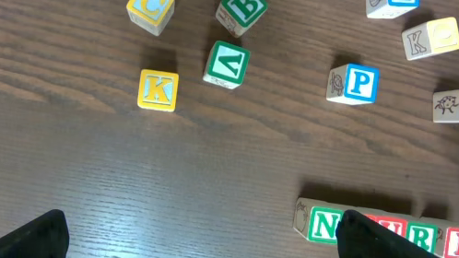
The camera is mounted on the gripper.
[request] Suppose the gripper picks items starting from the bottom of the frame and working up. Which of the yellow-topped cube at column 158, row 84 or the wooden cube at column 432, row 39 does it pick second?
A: the wooden cube
B: the yellow-topped cube
[reply] A: the wooden cube
[request] Quick one, camera's view: which side of the wooden cube at column 432, row 39 is closer to the gripper, left or right?
A: right
B: left
[reply] B: left
[request] After a horizontal flip of this photo, the gripper would be on which side of the wooden cube at column 432, row 39: left or right?
A: right
B: left
[reply] A: right
[request] Tapping the block at column 241, row 9 on its left side as the camera sees it: will that move the block at column 241, row 9 away from the yellow-topped cube at column 158, row 84?
A: yes
B: no
[reply] A: yes
[request] Which way, left or right, would the yellow-topped cube at column 158, row 84 travel in the picture if someone kicked it straight at the block at column 241, row 9?
A: left
B: right
[reply] B: right
